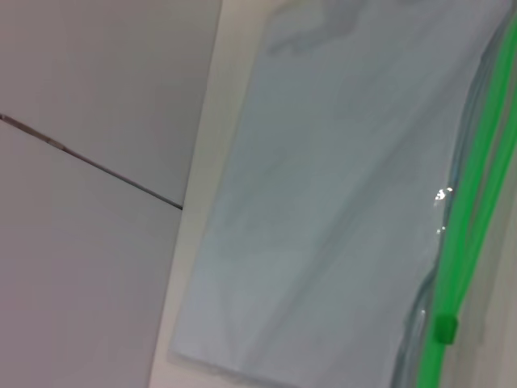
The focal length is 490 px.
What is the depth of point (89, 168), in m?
0.390
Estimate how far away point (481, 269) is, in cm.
25.6
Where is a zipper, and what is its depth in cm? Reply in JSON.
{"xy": [477, 162], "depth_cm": 28.0}
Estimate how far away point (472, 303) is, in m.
0.252
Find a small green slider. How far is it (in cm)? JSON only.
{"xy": [445, 328], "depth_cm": 25.7}
